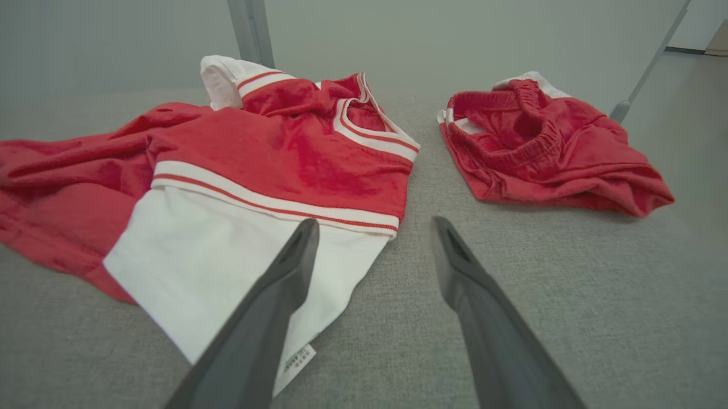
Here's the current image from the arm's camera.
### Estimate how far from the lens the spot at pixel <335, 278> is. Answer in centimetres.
16.6

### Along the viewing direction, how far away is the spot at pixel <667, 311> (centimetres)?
16.7

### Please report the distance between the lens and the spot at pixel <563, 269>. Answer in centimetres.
18.5

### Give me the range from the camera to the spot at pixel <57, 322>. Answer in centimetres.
14.3

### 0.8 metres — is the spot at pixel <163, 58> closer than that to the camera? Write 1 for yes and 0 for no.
1

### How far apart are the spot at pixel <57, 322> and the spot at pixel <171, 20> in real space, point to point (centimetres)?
61.7

